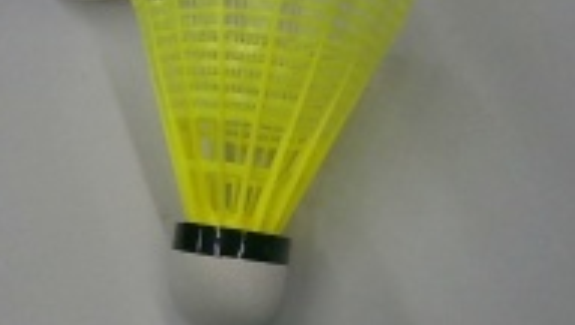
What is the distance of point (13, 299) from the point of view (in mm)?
162

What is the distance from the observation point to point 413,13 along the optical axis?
188mm

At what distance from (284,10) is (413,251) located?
67 millimetres

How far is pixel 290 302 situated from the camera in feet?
0.518

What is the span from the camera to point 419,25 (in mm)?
186

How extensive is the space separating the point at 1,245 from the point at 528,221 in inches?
5.27

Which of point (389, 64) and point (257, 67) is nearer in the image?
point (257, 67)

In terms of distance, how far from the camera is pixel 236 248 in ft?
0.454

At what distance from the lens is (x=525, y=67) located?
0.179m

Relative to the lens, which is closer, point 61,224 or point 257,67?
point 257,67

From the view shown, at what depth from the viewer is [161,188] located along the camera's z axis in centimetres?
17.1

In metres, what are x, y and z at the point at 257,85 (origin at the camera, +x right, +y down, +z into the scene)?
(-0.007, -0.016, 0.135)

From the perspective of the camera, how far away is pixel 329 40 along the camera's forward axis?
0.136 m

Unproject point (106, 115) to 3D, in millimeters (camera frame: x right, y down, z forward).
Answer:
(-51, -13, 181)

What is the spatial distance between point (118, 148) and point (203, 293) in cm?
5.5

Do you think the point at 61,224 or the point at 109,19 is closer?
the point at 61,224

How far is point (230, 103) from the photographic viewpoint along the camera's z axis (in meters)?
0.137

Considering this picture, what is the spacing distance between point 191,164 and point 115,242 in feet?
0.131

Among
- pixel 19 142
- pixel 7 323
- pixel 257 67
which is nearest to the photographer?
pixel 257 67

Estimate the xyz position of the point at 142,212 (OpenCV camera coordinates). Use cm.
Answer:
(-3.8, 1.3, 16.9)

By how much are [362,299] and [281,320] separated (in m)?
0.020

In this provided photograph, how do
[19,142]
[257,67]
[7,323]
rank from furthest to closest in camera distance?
[19,142]
[7,323]
[257,67]
